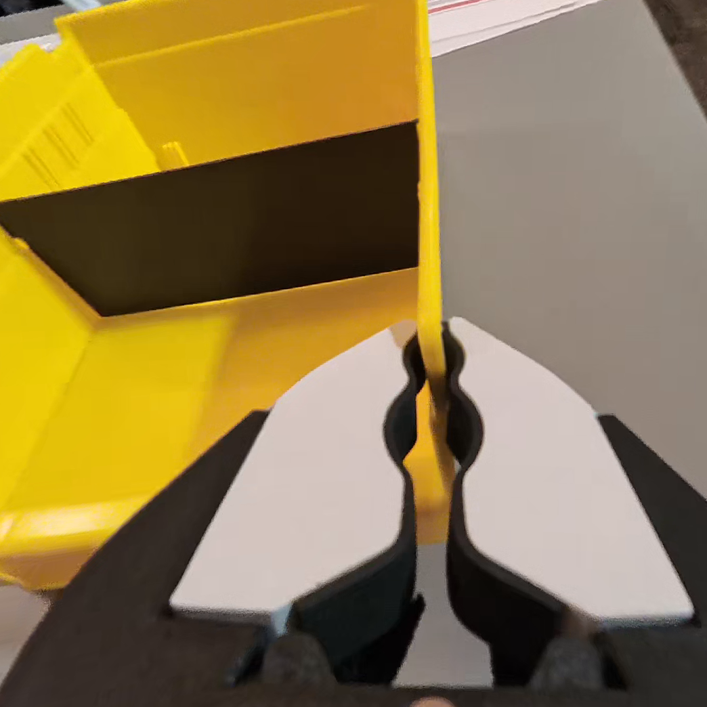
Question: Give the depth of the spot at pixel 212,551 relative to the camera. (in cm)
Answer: Close to 7.5 cm.

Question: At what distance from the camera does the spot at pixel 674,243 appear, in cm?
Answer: It's 24.2 cm away.

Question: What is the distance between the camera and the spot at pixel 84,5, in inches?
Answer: About 22.2 in from the camera.

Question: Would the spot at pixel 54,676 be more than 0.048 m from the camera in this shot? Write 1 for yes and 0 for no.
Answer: 1

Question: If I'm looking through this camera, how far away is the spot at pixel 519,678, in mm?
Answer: The camera is 154 mm from the spot at pixel 519,678.

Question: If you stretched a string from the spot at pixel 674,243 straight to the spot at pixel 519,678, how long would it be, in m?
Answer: I'd say 0.203 m.

